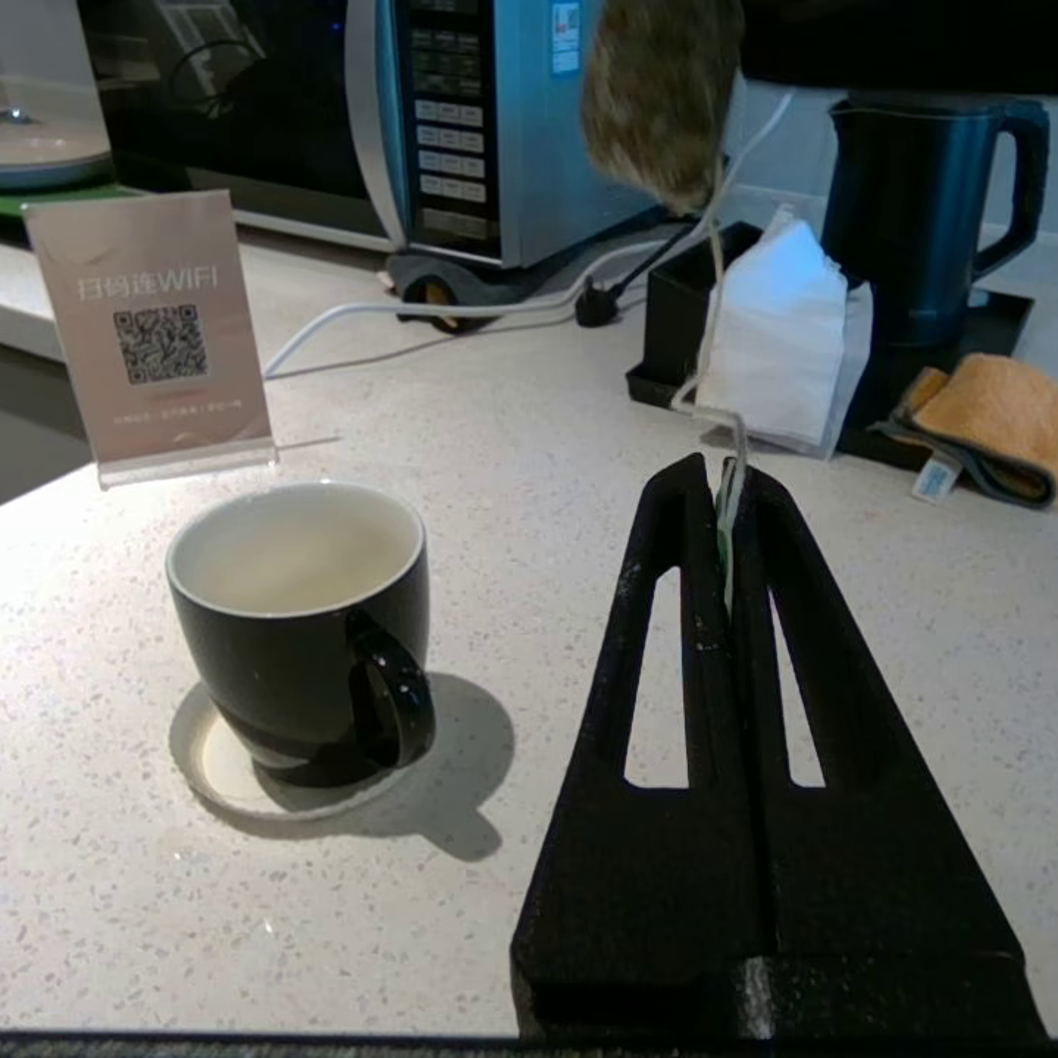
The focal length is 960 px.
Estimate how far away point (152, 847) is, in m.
0.345
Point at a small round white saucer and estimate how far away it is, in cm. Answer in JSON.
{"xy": [235, 788], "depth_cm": 36.9}
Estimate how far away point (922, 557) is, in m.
0.527
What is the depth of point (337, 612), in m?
0.321
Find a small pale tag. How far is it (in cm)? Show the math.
Position in the image: (137, 254)
Edge pixels: (125, 198), (175, 473)
Span in the image = √((175 - 125)² + (473 - 198)²) = 280 px
Physical span ≈ 15.7 cm
Depth = focal length × physical span / span in the image = 960 × 15.7 / 280 = 53.8 cm
